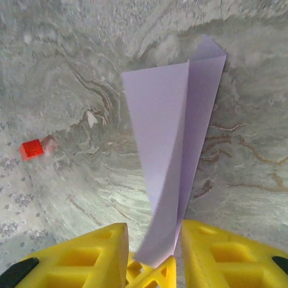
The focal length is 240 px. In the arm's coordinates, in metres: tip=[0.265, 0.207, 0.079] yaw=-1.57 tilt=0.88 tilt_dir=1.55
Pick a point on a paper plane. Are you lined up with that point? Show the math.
Paper plane: at (167, 138)
Going straight down, the gripper lands at: (244, 174)
Offset right in the picture ≈ -0.060 m
Offset up in the picture ≈ 0.005 m
Picture right, in the arm's axes = (cos(yaw), sin(yaw)) = (cos(-1.57), sin(-1.57)) = (0.001, -1.000)
Picture up, in the arm's axes = (-sin(yaw), cos(yaw)) = (1.000, 0.001)
Move = offset right × picture right + offset up × picture up = -0.060 × (0.001, -1.000) + 0.005 × (1.000, 0.001) = (0.005, 0.060) m
New position = tip + move = (0.265, 0.207) + (0.005, 0.060) = (0.270, 0.267) m
Distance to move = √(0.005² + 0.060²) = 0.060 m
Lined up (within 0.02 m)? 0.060 ≥ 0.02, so no
